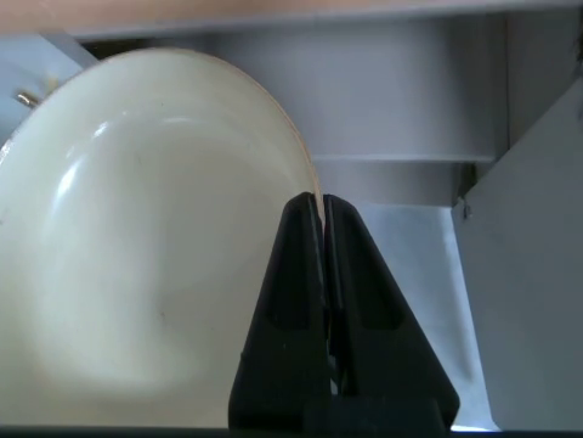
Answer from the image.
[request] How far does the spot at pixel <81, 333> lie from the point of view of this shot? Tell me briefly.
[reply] Approximately 6.3 inches.
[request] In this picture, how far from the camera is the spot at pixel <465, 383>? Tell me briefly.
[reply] I'd estimate 33.0 inches.
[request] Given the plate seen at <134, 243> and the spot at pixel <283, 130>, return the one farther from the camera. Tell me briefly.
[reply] The plate seen at <134, 243> is further away.
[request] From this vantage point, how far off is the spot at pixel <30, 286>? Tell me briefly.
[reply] The depth is 6.3 inches.
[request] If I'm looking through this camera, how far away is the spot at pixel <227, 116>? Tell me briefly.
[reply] I'd estimate 6.3 inches.
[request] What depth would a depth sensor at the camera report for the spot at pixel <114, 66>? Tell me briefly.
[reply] Roughly 6.2 inches from the viewpoint.
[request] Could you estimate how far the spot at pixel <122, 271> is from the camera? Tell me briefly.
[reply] Estimated at 6.7 inches.
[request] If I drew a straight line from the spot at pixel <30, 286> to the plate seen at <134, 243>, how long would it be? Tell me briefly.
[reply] The distance is about 1.7 inches.
